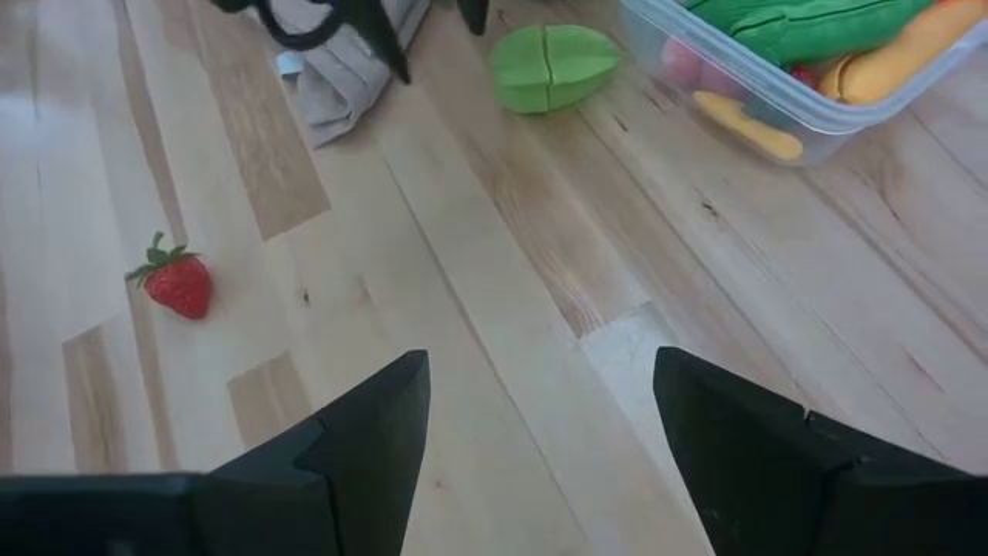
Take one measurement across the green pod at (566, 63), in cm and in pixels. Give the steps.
Physical size ~ 7.9 cm
Endpoints: (493, 77), (621, 54)
Size in the image = sqrt((621 - 493)**2 + (77 - 54)**2) = 130 px
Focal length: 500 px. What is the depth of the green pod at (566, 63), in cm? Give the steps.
Depth = focal length * physical size / size in the image = 500 * 7.9 / 130 = 30.4 cm
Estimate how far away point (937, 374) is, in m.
0.23
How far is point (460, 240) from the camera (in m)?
0.29
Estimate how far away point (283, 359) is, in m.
0.27
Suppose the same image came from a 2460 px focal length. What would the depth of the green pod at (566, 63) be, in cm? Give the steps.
Depth = focal length * physical size / size in the image = 2460 * 7.9 / 130 = 149.5 cm
